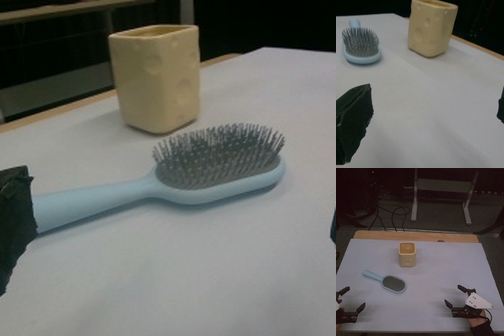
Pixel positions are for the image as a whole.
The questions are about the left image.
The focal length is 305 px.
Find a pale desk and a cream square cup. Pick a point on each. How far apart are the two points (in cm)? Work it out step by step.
Pale desk: pixel (311, 91), depth ≈ 44.4 cm
Cream square cup: pixel (156, 77), depth ≈ 32.3 cm
Gap in the image plane ≈ 22.9 cm
Depth gap = 44.4 - 32.3 = 12.1 cm
Total distance = √(gap in the image plane² + depth gap²) = √(22.9² + 12.1²) = 25.9 cm
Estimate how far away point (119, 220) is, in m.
0.242
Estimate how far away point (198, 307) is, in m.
0.171
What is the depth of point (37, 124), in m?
0.446
